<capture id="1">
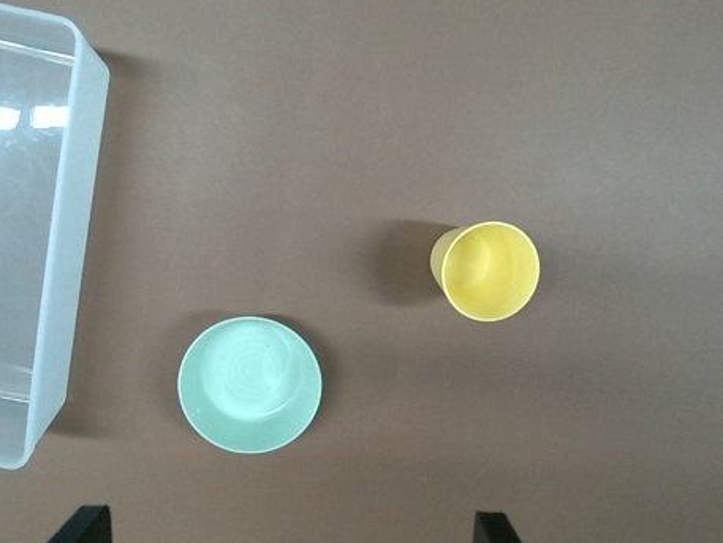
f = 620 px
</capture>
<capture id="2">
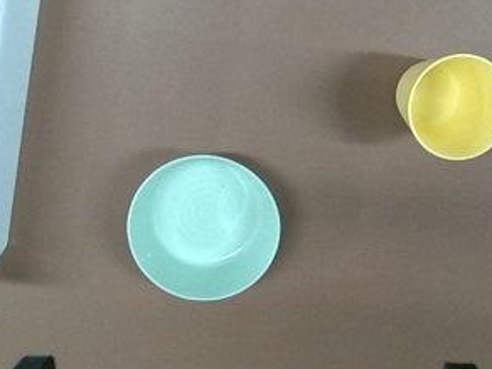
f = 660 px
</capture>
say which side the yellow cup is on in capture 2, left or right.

right

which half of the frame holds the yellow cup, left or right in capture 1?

right

